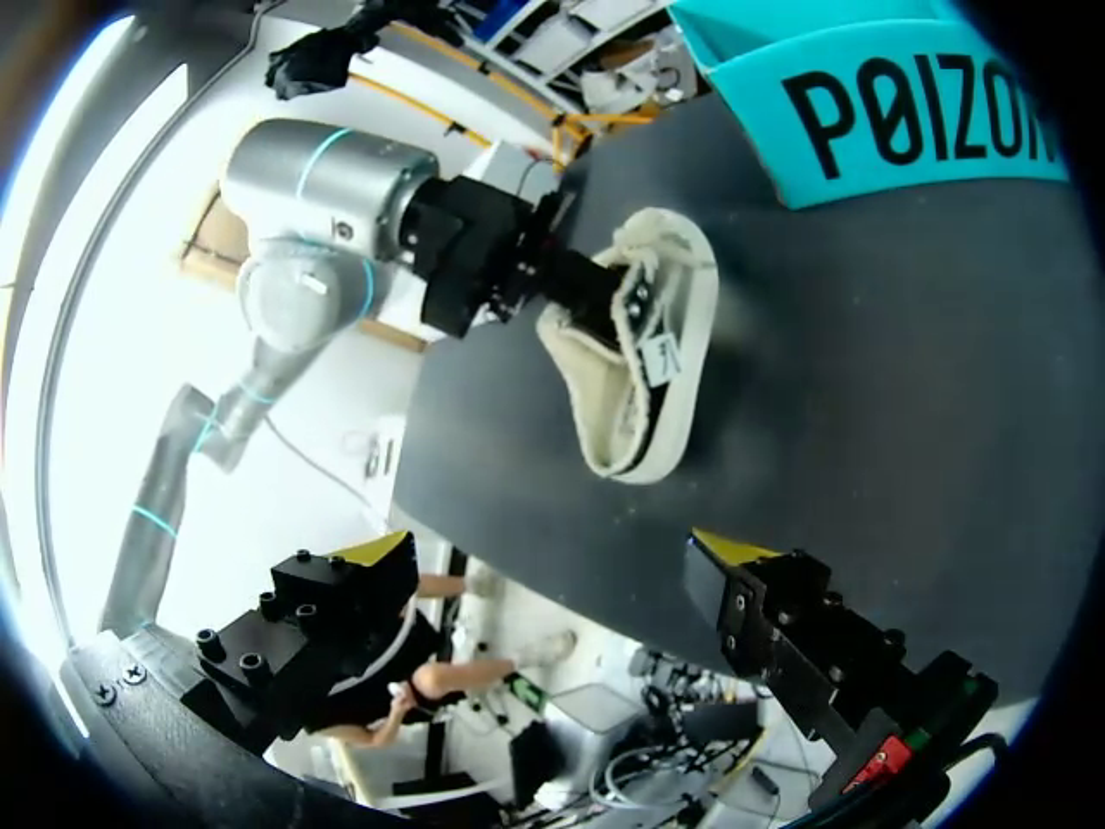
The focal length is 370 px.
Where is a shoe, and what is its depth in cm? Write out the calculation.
Position in the image: (615, 413)
Edge pixels: (537, 324), (703, 358)
Apparent size = √((703 - 537)² + (358 - 324)²) = 169 px
Real size ≈ 13.8 cm
Distance = focal length · real size / apparent size = 370 · 13.8 / 169 = 30.2 cm
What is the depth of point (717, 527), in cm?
23.9
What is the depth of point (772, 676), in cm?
4.9
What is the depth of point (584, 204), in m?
0.496
